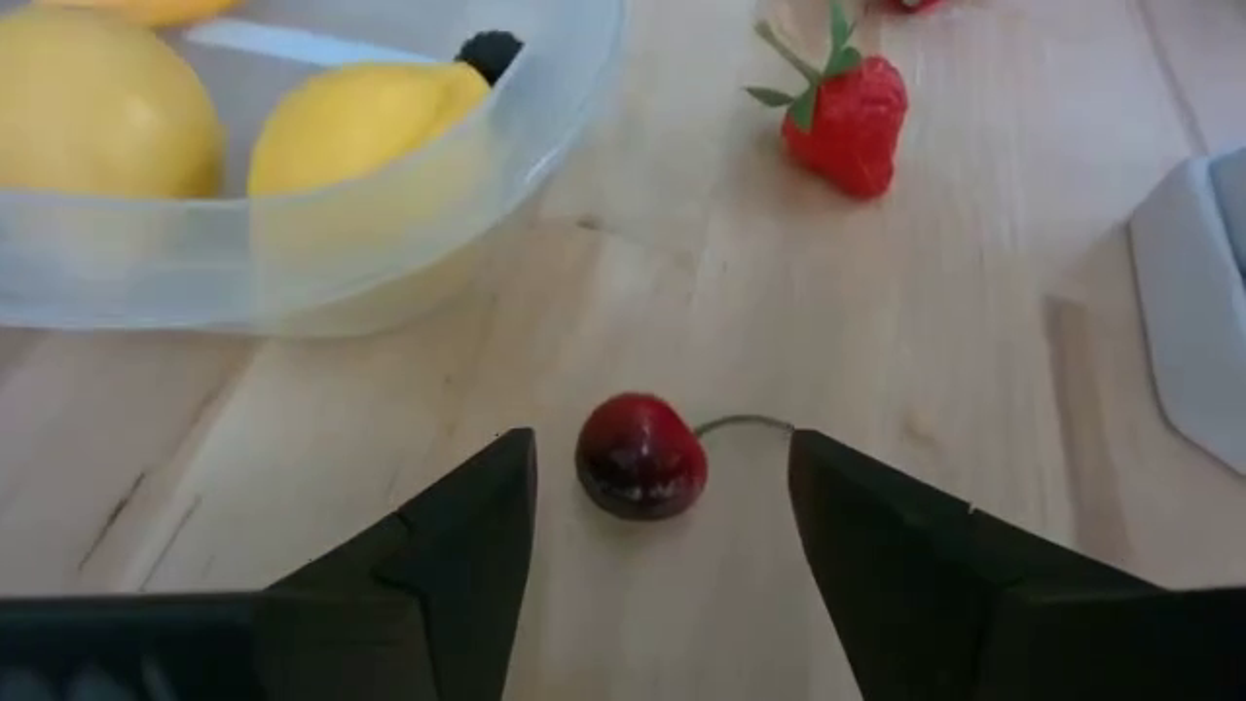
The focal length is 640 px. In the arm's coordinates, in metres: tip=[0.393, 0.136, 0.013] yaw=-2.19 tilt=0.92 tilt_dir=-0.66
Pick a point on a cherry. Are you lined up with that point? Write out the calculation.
Cherry: at (639, 454)
Going straight down, the gripper lands at: (677, 474)
Error right in the image ≈ -0.007 m
Error up in the image ≈ 0.003 m
Image right, in the arm's axes = (cos(yaw), sin(yaw)) = (cos(-2.19), sin(-2.19)) = (-0.580, -0.814)
Image up, in the arm's axes = (-sin(yaw), cos(yaw)) = (0.814, -0.580)
Move = error right × image right + error up × image up = -0.007 × (-0.580, -0.814) + 0.003 × (0.814, -0.580) = (0.007, 0.004) m
New position = tip + move = (0.393, 0.136) + (0.007, 0.004) = (0.400, 0.140) m
Distance to move = √(0.007² + 0.004²) = 0.008 m
Lined up (within 0.02 m)? 0.008 < 0.02, so yes
